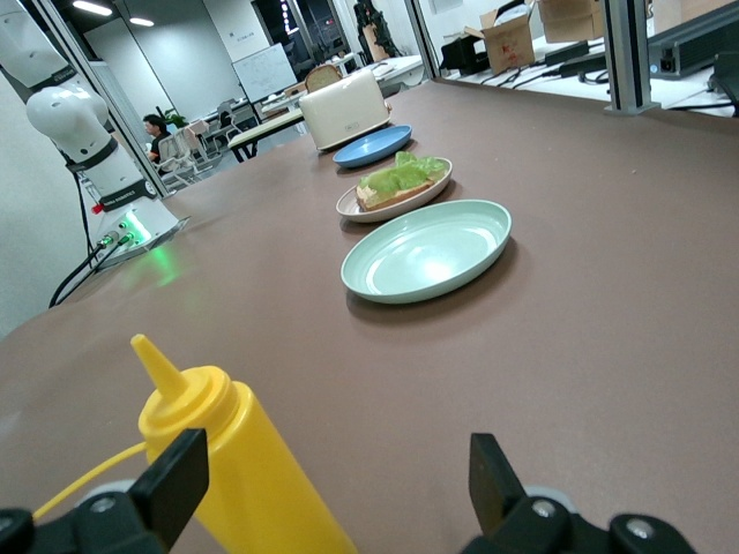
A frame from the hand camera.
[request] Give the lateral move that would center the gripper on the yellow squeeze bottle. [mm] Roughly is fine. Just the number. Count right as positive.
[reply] -35
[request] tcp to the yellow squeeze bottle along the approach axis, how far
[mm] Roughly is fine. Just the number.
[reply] 16
